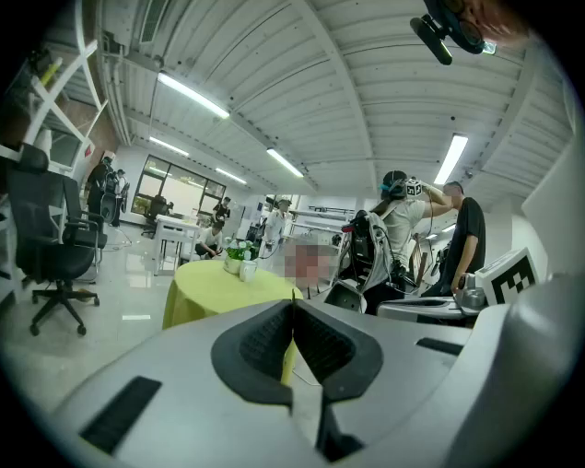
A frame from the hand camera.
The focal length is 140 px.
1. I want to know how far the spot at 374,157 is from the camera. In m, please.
Maybe 2.49 m.
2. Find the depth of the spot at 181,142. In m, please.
About 3.03 m.
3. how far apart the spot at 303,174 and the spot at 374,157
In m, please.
I'd say 1.80 m.
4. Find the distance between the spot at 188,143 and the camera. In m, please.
Approximately 3.04 m.
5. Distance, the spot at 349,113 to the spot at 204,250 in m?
approx 3.69 m
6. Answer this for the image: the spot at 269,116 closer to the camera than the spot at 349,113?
No
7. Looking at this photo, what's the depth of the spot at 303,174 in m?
Maybe 3.58 m.
